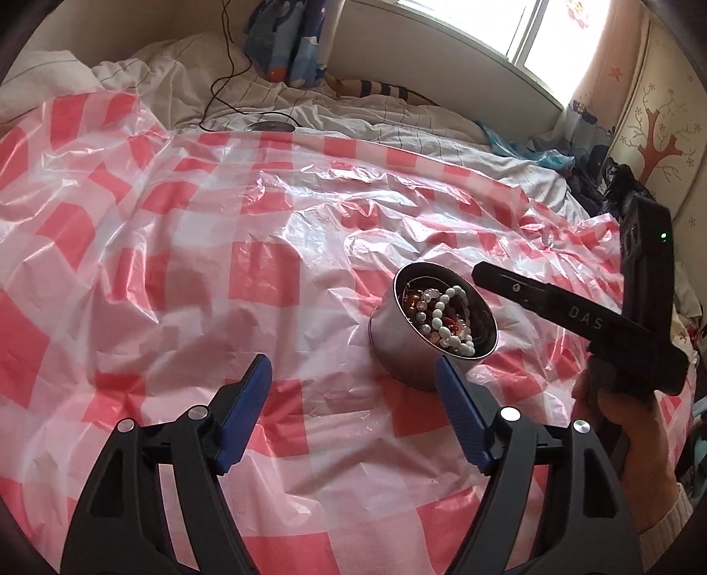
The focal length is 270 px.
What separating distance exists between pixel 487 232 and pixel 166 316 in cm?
45.1

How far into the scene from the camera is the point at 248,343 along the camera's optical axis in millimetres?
174

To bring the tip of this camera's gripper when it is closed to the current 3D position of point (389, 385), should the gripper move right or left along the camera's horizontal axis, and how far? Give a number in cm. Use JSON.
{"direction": "right", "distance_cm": 2.8}

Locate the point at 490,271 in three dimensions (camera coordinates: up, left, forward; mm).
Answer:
(12, -97, 172)

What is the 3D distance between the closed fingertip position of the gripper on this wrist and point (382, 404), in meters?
0.065

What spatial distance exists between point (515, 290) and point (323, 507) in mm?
178

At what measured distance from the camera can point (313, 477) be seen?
0.133 m

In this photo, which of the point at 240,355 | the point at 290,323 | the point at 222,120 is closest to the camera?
the point at 240,355

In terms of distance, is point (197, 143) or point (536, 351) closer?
point (536, 351)

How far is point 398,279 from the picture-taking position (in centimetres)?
20.7

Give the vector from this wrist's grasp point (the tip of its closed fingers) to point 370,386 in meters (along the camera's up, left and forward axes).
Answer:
(-0.033, -0.014, 0.051)

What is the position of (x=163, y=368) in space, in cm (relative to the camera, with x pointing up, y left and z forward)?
(-5.2, 12.3, 14.2)

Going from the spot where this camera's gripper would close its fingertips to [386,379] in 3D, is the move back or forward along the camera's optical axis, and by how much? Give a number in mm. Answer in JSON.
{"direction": "forward", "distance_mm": 58}

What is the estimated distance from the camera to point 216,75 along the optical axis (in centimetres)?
44.7

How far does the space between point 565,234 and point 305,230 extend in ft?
2.327

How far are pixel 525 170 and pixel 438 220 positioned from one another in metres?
0.609

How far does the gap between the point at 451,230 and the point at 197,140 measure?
17.16 inches

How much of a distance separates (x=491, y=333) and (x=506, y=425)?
0.152 meters

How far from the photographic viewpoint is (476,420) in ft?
0.243

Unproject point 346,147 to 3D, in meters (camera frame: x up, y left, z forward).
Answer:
(0.248, 0.009, 0.433)

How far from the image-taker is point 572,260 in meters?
0.445

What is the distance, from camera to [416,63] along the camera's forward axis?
724 millimetres

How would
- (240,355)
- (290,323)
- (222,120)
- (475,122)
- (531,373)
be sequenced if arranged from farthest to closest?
(475,122)
(222,120)
(531,373)
(290,323)
(240,355)

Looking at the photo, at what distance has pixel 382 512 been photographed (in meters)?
0.123

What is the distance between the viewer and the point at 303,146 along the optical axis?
415 millimetres

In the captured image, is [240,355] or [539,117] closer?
[240,355]

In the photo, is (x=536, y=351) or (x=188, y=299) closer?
(x=188, y=299)
